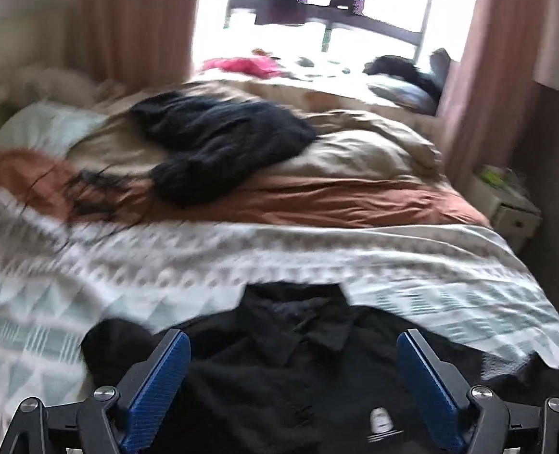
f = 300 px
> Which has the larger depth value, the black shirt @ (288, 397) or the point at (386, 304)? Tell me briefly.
It's the point at (386, 304).
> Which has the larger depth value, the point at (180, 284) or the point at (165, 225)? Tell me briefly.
It's the point at (165, 225).
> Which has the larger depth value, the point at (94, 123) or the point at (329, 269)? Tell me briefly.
It's the point at (94, 123).
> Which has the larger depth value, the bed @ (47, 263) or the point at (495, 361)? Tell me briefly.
It's the bed @ (47, 263).
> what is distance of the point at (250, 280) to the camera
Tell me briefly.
The camera is 20.8 inches from the point at (250, 280).
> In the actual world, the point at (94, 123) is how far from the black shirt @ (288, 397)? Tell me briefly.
Roughly 35.2 inches in a straight line.
